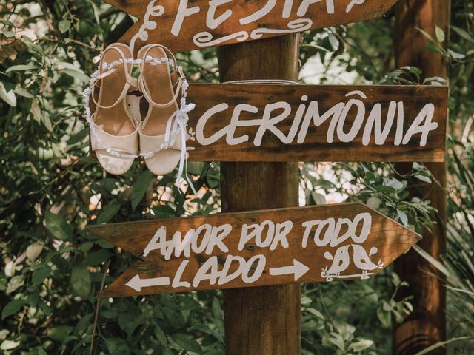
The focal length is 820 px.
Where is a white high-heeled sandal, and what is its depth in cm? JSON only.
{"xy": [163, 114], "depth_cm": 144.5}
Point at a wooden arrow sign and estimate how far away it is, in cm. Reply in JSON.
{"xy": [255, 248], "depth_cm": 150.9}
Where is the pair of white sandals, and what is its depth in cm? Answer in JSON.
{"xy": [126, 113], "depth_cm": 145.1}
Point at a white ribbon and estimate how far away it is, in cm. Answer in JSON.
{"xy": [173, 132], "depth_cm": 143.3}
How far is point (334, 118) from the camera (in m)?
1.490
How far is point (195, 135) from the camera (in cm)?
146.8
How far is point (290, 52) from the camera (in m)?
1.566
